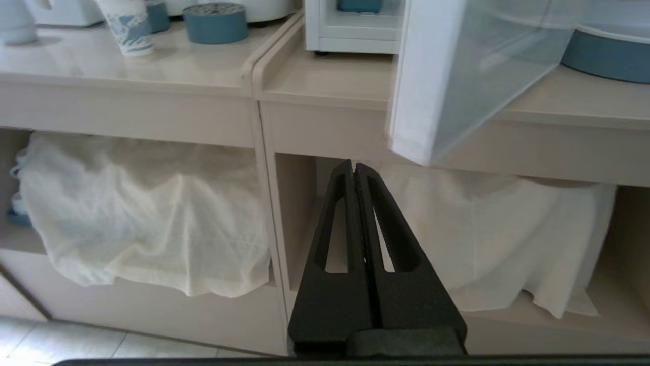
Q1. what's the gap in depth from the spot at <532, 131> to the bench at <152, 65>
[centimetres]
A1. 9.4 cm

